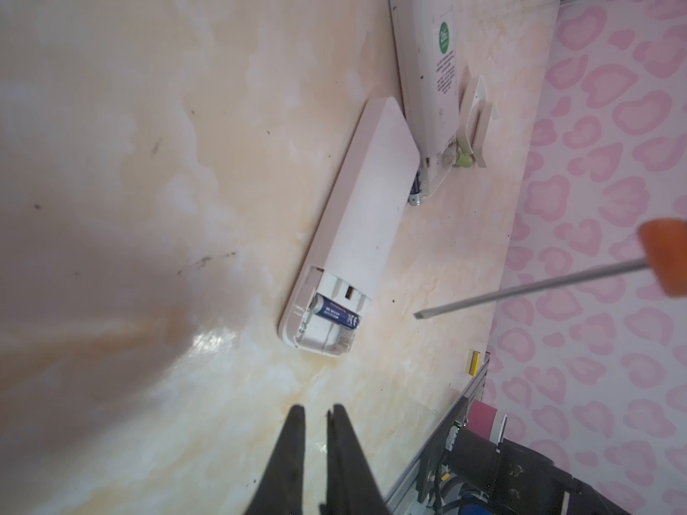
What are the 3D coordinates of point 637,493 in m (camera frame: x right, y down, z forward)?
(0.553, 0.417, 0.605)

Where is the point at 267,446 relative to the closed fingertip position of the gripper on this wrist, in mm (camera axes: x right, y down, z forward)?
(-28, 38, 48)

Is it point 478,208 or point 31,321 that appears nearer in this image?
point 31,321

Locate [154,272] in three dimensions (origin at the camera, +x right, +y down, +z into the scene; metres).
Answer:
(-0.059, 0.004, 0.085)

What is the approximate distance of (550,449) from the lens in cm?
67.7

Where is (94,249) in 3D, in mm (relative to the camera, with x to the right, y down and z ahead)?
(-67, -2, 71)

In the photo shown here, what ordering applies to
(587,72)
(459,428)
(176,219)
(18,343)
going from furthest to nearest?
(587,72) > (459,428) > (176,219) > (18,343)

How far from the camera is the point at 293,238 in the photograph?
0.133m

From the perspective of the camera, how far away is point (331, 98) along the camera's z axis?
0.136 metres

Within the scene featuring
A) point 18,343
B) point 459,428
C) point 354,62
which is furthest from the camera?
point 459,428

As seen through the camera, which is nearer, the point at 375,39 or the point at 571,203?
the point at 375,39

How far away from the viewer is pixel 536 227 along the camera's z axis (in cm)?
67.9

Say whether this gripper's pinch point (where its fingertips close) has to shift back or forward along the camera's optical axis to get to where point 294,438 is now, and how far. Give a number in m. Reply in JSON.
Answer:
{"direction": "back", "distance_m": 0.018}

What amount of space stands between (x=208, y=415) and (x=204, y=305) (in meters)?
0.044

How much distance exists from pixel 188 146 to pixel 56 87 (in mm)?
32

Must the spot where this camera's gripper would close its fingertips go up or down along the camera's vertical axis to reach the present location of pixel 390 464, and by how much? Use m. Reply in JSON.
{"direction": "down", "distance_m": 0.145}

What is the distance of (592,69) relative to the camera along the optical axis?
2.032 ft

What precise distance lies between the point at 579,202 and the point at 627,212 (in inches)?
2.85

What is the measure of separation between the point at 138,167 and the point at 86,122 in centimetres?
1.4

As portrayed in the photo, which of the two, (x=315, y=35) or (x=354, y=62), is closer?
(x=315, y=35)

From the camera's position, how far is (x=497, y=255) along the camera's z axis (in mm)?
561

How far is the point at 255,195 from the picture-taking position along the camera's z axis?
0.110 metres

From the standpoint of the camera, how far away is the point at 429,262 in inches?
11.02

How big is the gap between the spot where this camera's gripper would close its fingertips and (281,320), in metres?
0.051

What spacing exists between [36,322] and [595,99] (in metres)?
0.850

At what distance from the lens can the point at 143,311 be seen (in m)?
0.084
